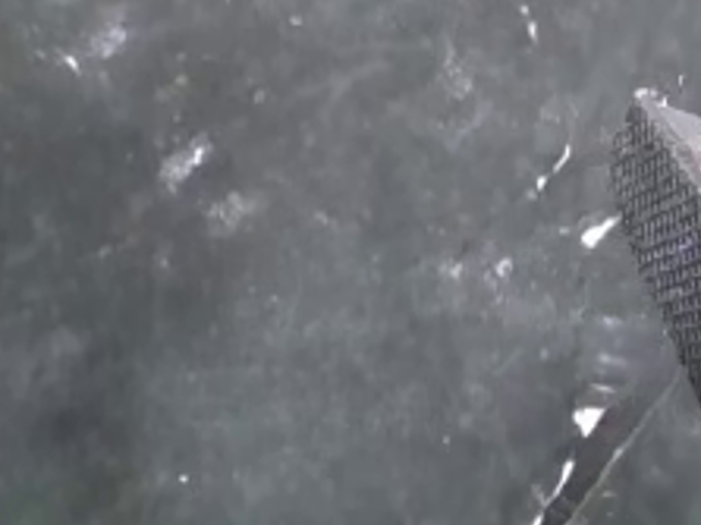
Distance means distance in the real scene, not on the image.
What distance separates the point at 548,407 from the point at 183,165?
0.336 ft

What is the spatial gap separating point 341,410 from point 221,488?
0.033 meters

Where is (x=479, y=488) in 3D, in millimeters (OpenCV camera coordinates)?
(27, 50, 242)

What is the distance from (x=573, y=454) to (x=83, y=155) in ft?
0.436

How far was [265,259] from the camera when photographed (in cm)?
23.4

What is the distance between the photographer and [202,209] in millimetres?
231

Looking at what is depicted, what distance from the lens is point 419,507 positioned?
0.235m

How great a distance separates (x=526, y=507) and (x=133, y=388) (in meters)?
0.094

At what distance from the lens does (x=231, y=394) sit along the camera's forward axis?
8.82 inches

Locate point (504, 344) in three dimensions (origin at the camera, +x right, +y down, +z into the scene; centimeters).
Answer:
(3.5, 1.9, 25.3)

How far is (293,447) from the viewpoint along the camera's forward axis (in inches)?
8.93

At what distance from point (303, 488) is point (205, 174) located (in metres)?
0.073

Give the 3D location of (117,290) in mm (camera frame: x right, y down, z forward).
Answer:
(-51, 6, 219)

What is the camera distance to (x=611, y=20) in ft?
0.953

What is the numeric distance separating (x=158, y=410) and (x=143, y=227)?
0.040m

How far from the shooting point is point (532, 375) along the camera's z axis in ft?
0.834

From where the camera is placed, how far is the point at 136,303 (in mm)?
220

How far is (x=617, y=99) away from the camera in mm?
285
